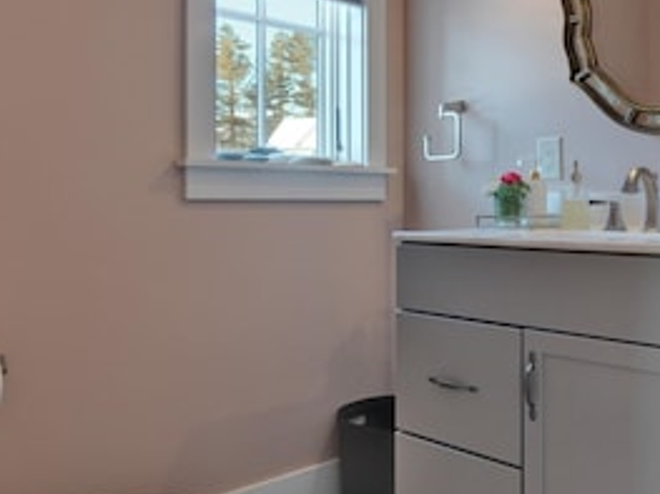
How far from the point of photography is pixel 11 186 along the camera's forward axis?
162 centimetres

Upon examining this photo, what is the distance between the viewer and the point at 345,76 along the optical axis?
7.53 feet

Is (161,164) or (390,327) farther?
(390,327)

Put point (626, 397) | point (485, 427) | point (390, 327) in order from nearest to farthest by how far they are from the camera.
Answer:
point (626, 397) < point (485, 427) < point (390, 327)

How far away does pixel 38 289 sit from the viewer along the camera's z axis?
1.67 meters

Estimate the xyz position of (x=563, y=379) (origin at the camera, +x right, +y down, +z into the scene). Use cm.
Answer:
(46, 26, 139)

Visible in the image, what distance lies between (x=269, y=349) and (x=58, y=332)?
603mm

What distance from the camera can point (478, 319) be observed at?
5.06 feet

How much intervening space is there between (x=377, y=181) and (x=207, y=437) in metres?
0.93

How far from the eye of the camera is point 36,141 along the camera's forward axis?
1644 millimetres

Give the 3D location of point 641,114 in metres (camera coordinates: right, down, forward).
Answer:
(0.79, -0.34, 1.75)

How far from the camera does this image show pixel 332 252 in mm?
2211

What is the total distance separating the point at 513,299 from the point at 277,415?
0.92 m

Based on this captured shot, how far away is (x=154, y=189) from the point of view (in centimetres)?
183

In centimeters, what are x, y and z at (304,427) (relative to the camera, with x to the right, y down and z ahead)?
(-7, 54, 218)

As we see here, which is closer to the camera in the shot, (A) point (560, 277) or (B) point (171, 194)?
(A) point (560, 277)

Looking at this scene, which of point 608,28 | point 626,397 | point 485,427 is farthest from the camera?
point 608,28

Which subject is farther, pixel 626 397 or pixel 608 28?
pixel 608 28

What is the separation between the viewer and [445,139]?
229cm

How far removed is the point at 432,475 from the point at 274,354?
63 centimetres

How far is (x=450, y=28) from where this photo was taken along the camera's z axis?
2.24 meters

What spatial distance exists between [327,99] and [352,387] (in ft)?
3.04

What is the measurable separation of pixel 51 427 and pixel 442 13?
164cm
